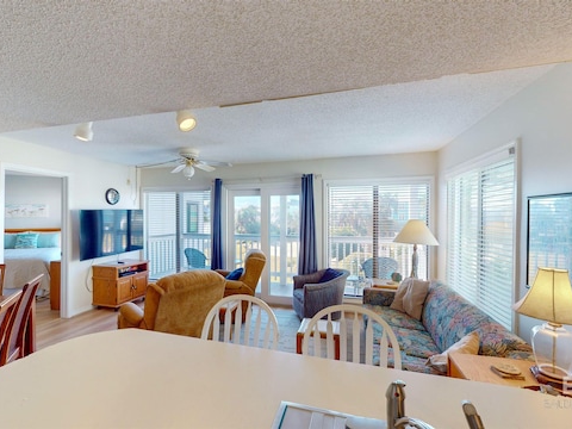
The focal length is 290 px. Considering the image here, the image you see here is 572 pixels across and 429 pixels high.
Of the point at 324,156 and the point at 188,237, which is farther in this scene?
the point at 188,237

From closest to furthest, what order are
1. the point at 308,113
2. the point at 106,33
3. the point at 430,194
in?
the point at 106,33, the point at 308,113, the point at 430,194

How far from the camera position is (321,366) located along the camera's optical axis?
1.07 meters

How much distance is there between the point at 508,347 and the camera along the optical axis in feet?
5.91

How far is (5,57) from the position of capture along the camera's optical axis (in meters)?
0.99

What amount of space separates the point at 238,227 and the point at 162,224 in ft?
5.17

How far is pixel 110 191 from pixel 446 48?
491 centimetres

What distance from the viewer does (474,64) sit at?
1.20 metres

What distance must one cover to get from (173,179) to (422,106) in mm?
4192

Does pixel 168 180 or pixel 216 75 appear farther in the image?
pixel 168 180

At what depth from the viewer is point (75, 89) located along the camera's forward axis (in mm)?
1285

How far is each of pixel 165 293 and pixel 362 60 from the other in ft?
7.26

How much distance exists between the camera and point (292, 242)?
15.8 feet

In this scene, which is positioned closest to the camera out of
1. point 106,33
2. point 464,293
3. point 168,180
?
point 106,33

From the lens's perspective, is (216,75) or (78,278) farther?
(78,278)

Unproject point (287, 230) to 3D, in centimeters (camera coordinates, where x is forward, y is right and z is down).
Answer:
(484, 0, 27)

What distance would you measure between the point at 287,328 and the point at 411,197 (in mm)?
2574

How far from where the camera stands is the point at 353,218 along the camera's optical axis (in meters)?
4.60

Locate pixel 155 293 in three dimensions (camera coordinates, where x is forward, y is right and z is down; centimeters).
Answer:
(235, -112, 67)

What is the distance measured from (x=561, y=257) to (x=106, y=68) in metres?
2.52

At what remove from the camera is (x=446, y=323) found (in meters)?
2.46

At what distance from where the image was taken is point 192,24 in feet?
2.84

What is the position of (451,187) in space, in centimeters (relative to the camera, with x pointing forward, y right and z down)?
(378, 201, -33)
